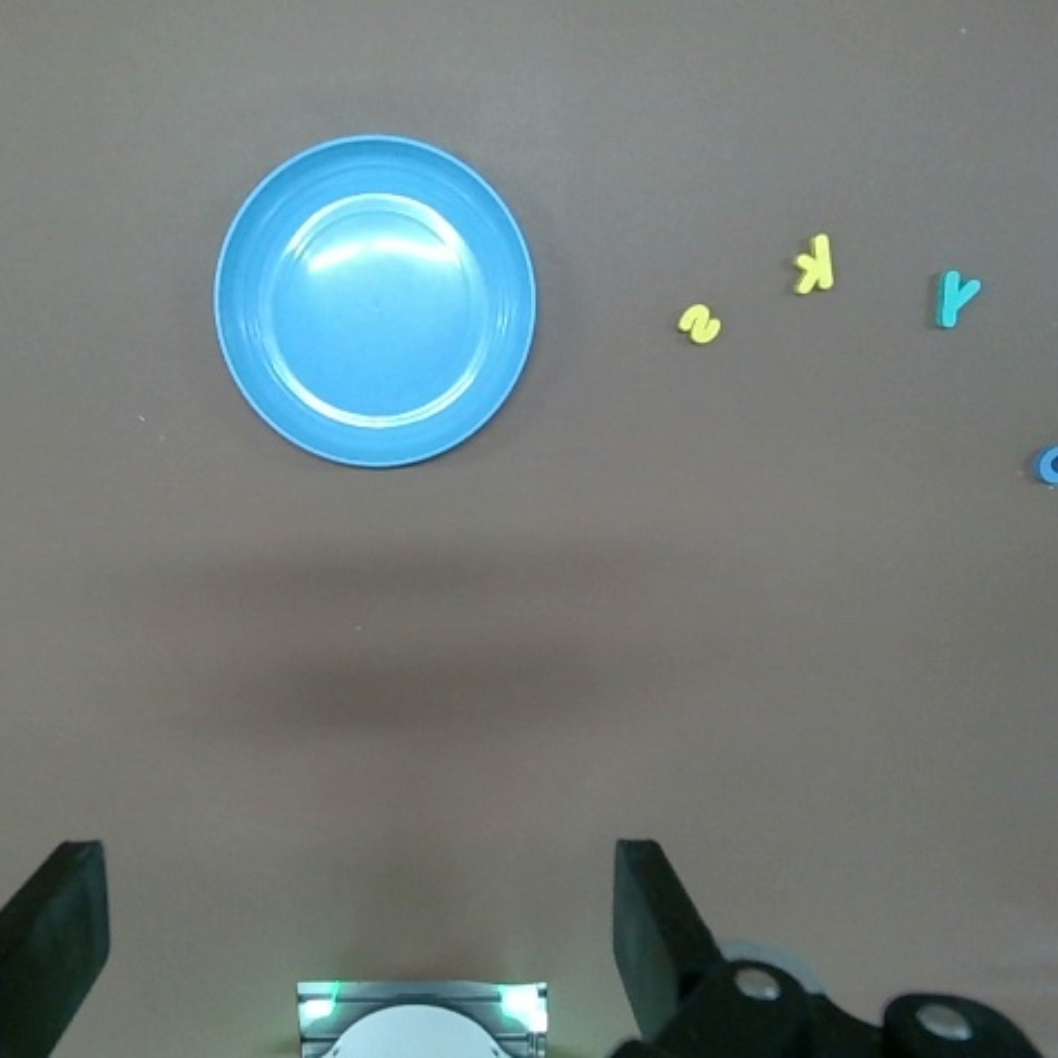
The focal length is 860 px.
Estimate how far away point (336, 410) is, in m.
0.558
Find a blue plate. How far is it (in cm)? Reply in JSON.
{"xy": [374, 285], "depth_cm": 54.1}
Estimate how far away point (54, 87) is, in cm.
52.3
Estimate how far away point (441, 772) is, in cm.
62.0
